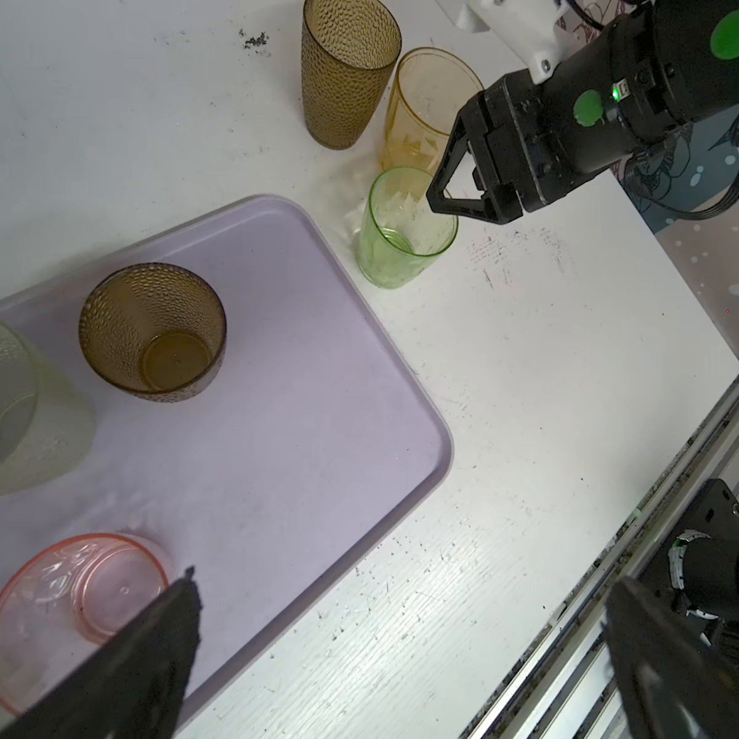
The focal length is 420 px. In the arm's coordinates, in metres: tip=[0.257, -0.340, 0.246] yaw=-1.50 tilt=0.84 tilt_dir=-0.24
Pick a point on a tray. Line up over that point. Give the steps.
Tray: pixel (266, 475)
Spot straight below the gripper: (291, 537)
Error right in the picture ≈ -0.021 m
Error up in the picture ≈ 0.040 m
Picture right, in the arm's axes = (cos(yaw), sin(yaw)) = (cos(-1.50), sin(-1.50)) = (0.071, -0.997)
Picture up, in the arm's axes = (-sin(yaw), cos(yaw)) = (0.997, 0.071)
Move = error right × picture right + error up × picture up = -0.021 × (0.071, -0.997) + 0.040 × (0.997, 0.071) = (0.038, 0.024) m
Target = tip + move = (0.257, -0.340) + (0.038, 0.024) = (0.295, -0.316) m
Distance to move = √(0.038² + 0.024²) = 0.045 m
Already lined up (within 0.02 m)? 0.045 ≥ 0.02, so no
